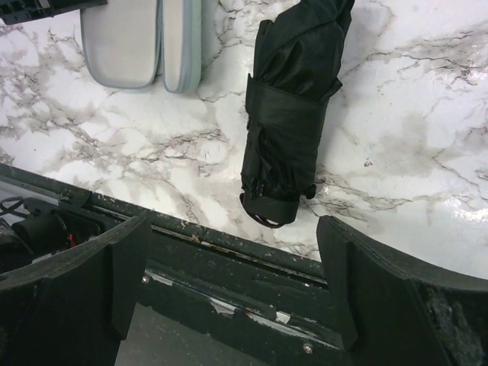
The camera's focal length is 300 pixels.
**How far ahead, along the approach direction, is the umbrella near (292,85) from the gripper fingers? Report lengths in centimeters.**
13 cm

**Is the umbrella to the gripper's left or to its right?**
right

